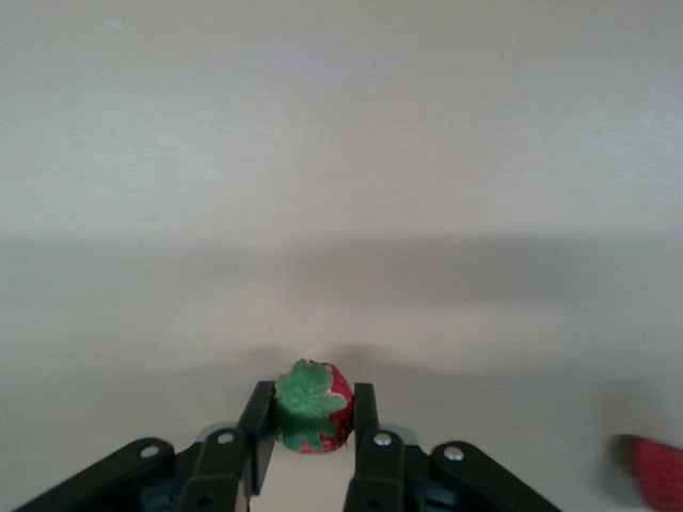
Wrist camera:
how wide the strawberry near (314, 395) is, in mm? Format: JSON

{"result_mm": 27}

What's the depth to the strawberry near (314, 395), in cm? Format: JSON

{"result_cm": 13.7}

